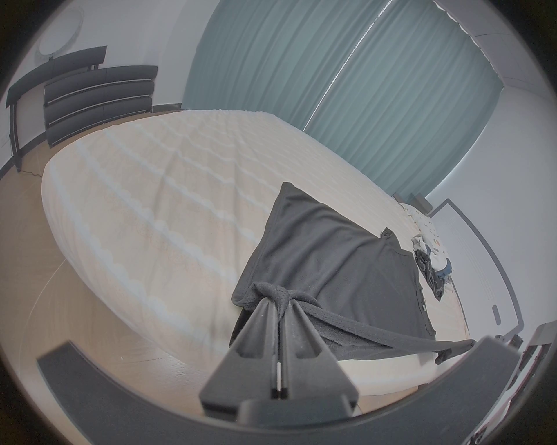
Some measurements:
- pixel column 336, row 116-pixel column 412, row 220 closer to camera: pixel column 412, row 220
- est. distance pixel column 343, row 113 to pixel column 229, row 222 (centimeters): 167.5
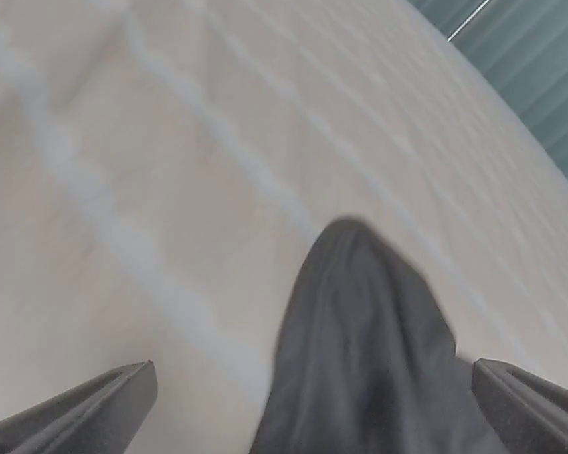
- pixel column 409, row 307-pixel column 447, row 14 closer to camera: pixel column 409, row 307
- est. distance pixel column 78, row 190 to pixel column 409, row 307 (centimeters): 15.9
